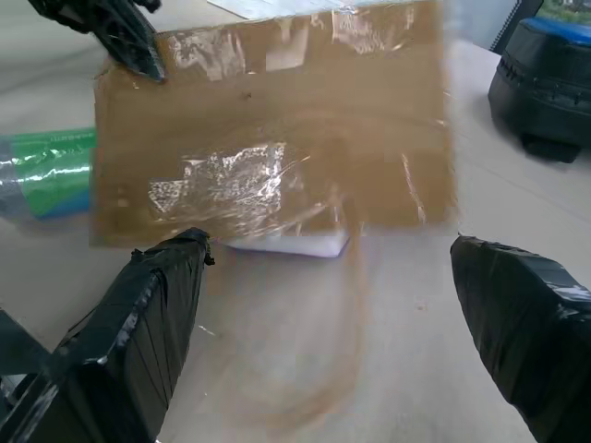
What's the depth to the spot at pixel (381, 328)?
The spot at pixel (381, 328) sits about 207 mm away.
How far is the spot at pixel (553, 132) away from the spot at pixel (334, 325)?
Somewhere around 359 mm.
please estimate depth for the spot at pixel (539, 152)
I'd say 404 mm.
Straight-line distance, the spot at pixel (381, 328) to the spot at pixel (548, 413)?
The distance is about 146 mm.
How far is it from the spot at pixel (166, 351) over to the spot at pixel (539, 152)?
Around 461 mm, point to point.
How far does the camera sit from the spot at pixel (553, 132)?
Looks like 394 mm.
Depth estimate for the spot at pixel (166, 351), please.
About 72 mm from the camera.
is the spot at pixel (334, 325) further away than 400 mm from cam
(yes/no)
No
